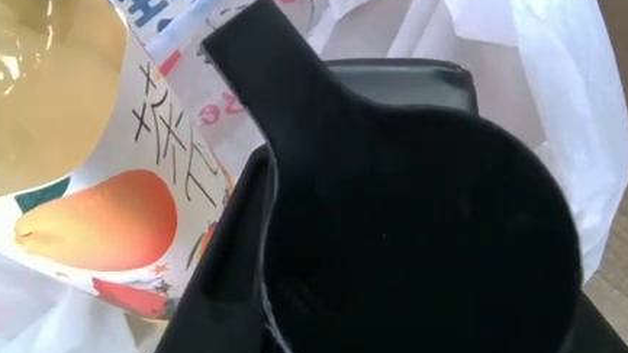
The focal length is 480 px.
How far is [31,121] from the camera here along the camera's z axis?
0.321 feet

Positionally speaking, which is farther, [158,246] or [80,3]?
[158,246]

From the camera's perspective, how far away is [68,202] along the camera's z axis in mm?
112

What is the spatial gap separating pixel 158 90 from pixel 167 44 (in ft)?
0.396

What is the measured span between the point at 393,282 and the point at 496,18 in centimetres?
15.4

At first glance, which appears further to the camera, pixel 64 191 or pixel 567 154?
pixel 567 154

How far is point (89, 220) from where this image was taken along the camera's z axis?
0.120m

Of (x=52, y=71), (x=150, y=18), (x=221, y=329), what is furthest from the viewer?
(x=150, y=18)

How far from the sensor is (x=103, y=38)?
11.6cm

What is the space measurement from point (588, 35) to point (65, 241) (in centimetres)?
16.4

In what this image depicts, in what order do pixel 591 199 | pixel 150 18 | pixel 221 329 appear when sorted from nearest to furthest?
pixel 221 329
pixel 591 199
pixel 150 18

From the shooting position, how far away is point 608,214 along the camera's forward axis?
5.74 inches

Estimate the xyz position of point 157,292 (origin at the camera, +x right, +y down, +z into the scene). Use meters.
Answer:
(-0.055, 0.041, 0.168)

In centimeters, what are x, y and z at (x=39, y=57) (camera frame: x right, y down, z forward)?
(-5.8, -2.5, 10.0)

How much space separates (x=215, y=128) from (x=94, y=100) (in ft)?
0.451

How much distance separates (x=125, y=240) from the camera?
0.134 m

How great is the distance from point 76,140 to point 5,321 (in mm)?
132

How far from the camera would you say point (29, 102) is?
0.318 ft

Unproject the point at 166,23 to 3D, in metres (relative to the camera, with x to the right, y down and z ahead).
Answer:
(-0.077, -0.080, 0.248)

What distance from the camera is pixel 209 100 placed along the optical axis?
0.251m

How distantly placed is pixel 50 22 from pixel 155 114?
0.118ft

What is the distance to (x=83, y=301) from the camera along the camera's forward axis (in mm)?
201

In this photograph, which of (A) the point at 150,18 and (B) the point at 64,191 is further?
(A) the point at 150,18
